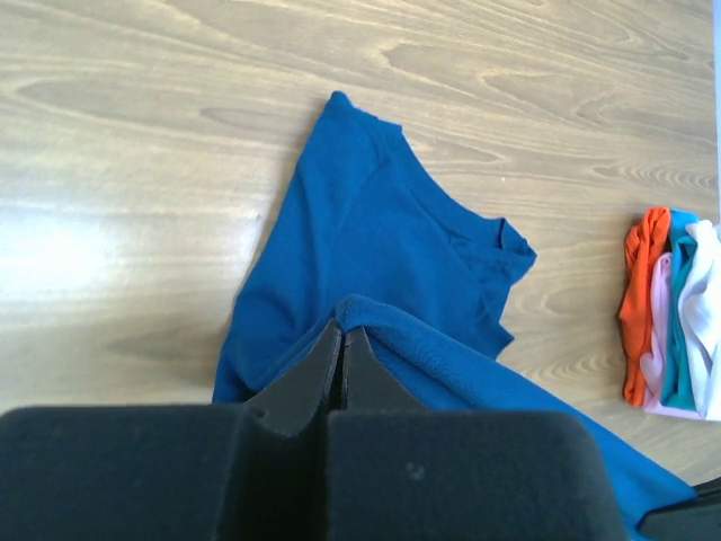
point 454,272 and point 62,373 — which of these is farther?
point 454,272

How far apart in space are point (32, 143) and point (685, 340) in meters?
0.558

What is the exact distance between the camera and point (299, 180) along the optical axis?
30.7cm

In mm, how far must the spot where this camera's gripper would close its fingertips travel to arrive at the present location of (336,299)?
170

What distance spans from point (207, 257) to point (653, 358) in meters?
0.457

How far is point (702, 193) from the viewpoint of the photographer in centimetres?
59.2

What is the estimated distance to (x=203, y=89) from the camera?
0.285 metres

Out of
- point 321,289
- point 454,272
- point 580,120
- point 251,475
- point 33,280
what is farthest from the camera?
point 580,120

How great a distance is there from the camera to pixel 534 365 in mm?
427

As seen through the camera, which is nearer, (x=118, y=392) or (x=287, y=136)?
(x=118, y=392)

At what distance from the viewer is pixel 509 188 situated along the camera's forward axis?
41.6 centimetres

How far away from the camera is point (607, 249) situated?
48.7 centimetres

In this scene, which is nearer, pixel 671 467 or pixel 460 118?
pixel 460 118

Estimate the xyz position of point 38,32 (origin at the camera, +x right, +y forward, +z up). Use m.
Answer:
(-0.181, 0.244, 0.136)

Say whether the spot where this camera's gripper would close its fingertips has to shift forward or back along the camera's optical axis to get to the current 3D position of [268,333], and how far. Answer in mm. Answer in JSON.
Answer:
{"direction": "forward", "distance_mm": 144}

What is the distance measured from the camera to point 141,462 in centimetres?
3.1

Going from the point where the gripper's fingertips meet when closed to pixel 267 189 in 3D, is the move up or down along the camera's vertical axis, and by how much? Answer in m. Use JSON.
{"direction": "up", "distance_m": 0.078}

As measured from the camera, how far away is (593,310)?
18.62 inches

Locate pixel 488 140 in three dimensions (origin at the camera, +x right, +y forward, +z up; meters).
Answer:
(0.115, 0.405, 0.125)

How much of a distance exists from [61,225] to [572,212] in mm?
447

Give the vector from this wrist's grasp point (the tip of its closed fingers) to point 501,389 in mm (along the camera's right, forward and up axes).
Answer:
(56, 10, -22)

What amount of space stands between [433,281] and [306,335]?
0.377 ft

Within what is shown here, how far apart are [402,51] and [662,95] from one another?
1.302ft

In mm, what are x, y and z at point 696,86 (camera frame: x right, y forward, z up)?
(451, 590, 256)

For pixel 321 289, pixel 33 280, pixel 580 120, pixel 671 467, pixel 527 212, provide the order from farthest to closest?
pixel 671 467 > pixel 580 120 > pixel 527 212 > pixel 321 289 > pixel 33 280

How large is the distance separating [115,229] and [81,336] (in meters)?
0.065

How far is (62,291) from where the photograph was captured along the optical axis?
0.247 meters
